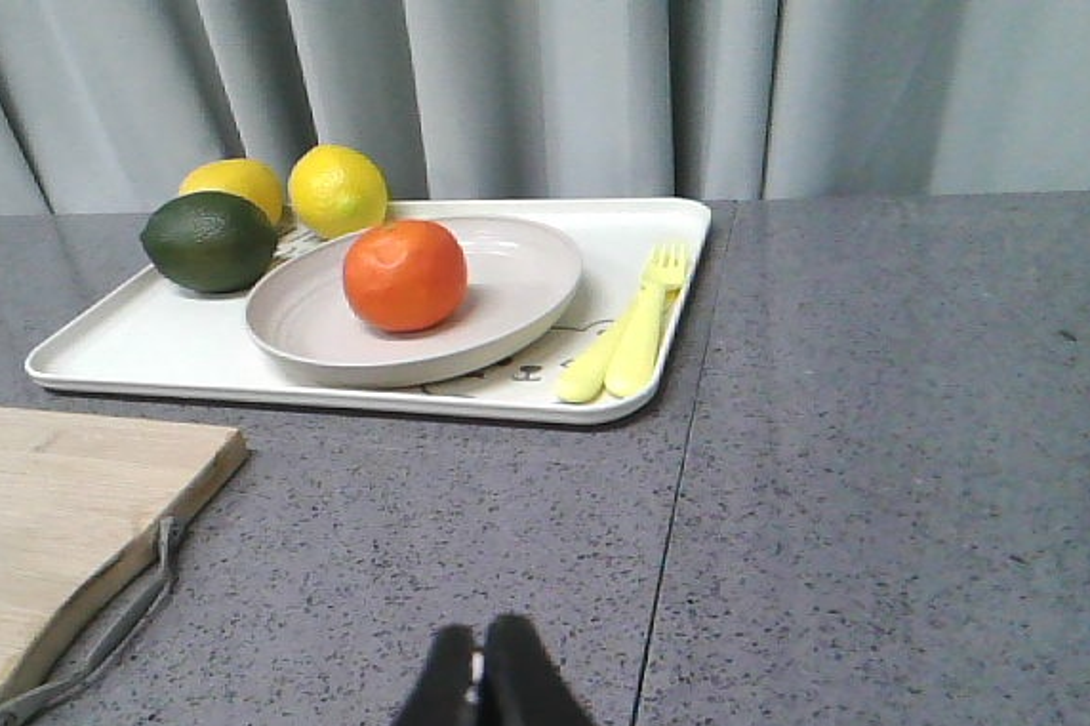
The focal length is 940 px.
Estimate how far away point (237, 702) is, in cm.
33.6
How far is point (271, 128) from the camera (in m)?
0.757
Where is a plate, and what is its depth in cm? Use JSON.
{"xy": [524, 265], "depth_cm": 60.4}
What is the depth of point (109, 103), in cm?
76.6
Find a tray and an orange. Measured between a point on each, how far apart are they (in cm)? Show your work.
Tray: at (151, 338), depth ≈ 59.2 cm
Orange: at (404, 267), depth ≈ 50.8 cm
Offset in the image plane ≈ 16.8 cm
Depth offset = 59.2 − 50.8 = 8.4 cm
Straight-line distance = √(offset in the image plane² + depth offset²) = √(16.8² + 8.4²) = 18.8 cm
